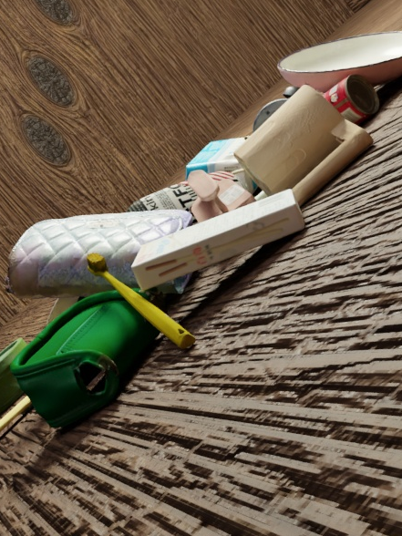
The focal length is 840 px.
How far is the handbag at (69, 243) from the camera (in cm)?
92.9
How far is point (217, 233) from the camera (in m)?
0.75
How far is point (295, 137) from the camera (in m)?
0.82
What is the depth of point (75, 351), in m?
0.72
